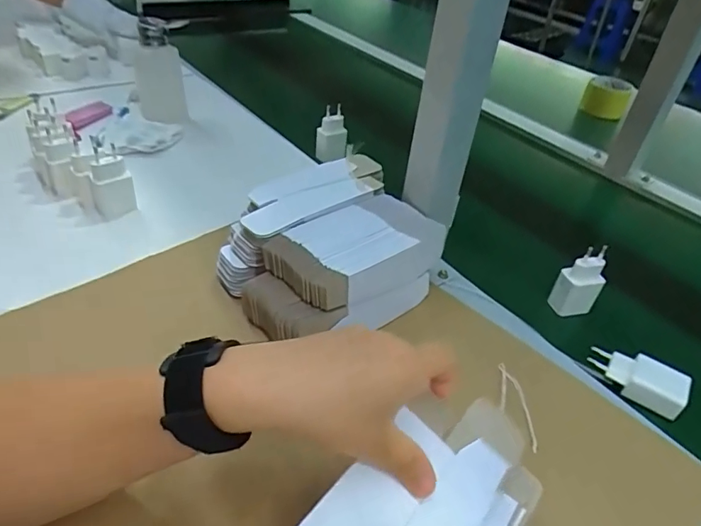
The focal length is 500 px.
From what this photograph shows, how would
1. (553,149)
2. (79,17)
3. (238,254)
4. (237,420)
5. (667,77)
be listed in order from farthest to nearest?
(79,17) > (553,149) > (667,77) > (238,254) > (237,420)

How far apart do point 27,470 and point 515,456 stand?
27.3cm

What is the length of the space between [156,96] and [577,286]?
69.1 cm

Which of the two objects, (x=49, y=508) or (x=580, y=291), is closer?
(x=49, y=508)

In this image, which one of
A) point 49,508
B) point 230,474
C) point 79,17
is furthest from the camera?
point 79,17

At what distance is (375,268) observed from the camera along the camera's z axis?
1.393ft

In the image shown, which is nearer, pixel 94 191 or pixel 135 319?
pixel 135 319

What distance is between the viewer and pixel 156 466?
271 millimetres

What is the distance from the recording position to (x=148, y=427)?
0.255 metres

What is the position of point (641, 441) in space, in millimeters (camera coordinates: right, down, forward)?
(280, 171, 479)

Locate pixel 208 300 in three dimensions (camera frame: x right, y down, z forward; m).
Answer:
(-0.140, 0.037, 0.490)

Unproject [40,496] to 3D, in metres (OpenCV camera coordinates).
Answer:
(-0.164, 0.123, 0.263)

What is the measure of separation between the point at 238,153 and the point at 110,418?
0.552 metres

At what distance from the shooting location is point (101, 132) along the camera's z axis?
66.8cm

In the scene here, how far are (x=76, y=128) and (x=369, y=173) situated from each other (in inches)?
17.39

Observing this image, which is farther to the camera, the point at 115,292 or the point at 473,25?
the point at 115,292

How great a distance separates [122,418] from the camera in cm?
25.2

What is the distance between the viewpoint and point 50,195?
22.77 inches

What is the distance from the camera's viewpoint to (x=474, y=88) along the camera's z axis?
438mm

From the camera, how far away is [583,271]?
50.1cm

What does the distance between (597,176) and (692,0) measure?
27.0 cm

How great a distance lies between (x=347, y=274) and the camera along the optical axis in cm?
40.3

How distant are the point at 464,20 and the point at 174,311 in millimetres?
363
